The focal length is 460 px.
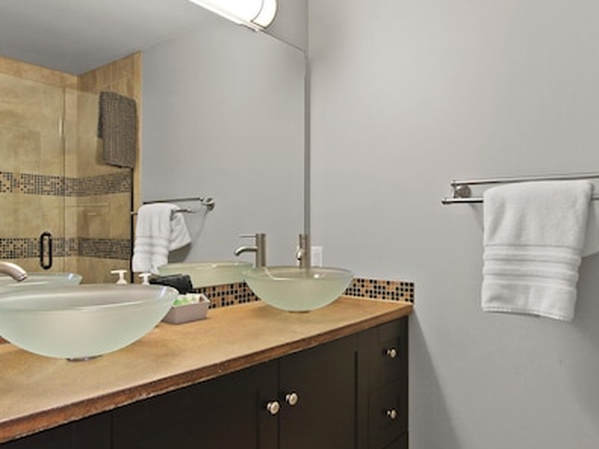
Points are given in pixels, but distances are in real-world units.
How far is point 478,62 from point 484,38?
81 millimetres

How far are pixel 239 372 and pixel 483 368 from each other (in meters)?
0.88

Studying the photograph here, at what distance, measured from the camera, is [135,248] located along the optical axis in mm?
1540

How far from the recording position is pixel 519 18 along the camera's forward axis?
57.3 inches

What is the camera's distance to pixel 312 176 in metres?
2.04

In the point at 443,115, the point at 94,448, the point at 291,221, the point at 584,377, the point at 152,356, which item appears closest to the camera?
the point at 94,448

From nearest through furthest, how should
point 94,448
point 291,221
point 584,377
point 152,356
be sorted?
point 94,448 → point 152,356 → point 584,377 → point 291,221

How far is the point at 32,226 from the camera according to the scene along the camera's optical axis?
4.33 ft

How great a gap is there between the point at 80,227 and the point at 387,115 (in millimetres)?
1131

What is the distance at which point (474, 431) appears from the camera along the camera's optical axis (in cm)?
155

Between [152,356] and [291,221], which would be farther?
[291,221]

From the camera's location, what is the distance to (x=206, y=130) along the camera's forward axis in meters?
1.75

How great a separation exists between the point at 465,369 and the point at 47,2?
1.71 meters

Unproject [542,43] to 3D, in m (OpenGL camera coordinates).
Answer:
(0.77, 0.58, -1.41)

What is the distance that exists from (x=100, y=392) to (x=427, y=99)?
1.38 m

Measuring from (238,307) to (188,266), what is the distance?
254mm

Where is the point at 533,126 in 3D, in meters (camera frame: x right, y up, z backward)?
(0.75, 0.32, -1.43)

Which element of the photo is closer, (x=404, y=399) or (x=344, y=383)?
(x=344, y=383)

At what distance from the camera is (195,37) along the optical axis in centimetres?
169

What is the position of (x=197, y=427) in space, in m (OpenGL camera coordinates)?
(-0.22, -0.44, -1.04)

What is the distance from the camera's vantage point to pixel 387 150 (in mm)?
1781

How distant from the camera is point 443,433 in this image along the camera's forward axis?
1.62m

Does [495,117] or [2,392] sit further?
[495,117]
